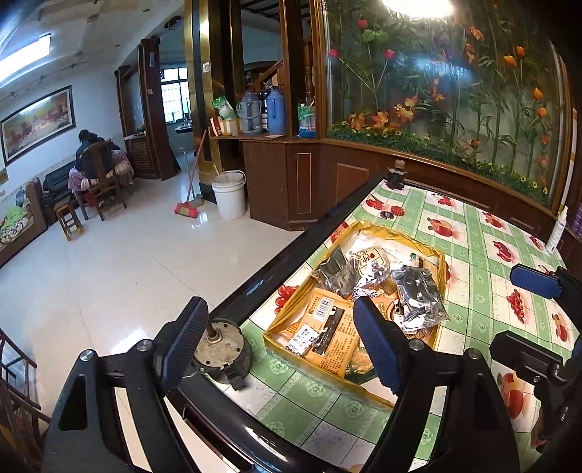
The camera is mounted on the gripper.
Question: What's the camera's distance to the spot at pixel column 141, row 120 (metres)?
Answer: Maybe 3.160 m.

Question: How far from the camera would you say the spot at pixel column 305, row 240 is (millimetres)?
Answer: 429 mm from the camera.

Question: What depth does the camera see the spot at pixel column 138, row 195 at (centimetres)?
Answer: 283.2 cm.

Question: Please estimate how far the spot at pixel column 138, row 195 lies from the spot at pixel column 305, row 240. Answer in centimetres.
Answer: I get 329.3 cm.

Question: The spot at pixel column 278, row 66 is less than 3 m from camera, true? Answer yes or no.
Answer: Yes

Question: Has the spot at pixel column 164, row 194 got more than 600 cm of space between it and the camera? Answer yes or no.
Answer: No

